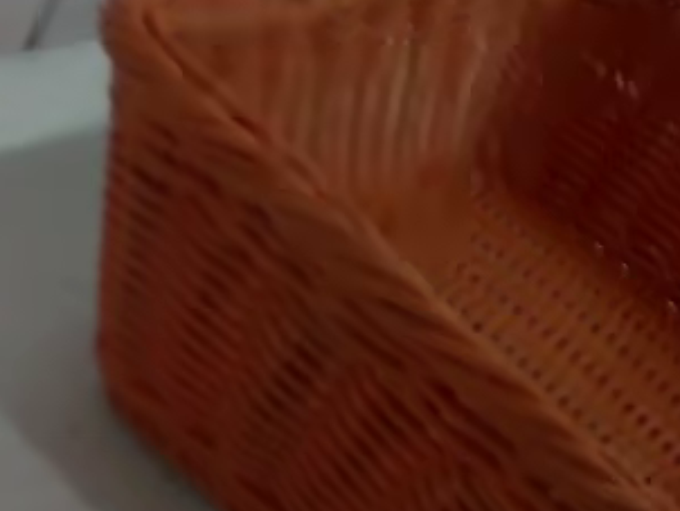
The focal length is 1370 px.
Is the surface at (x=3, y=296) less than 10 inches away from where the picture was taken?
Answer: No
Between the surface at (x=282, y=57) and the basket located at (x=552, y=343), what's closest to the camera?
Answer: the surface at (x=282, y=57)
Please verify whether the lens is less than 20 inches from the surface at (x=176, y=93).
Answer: Yes
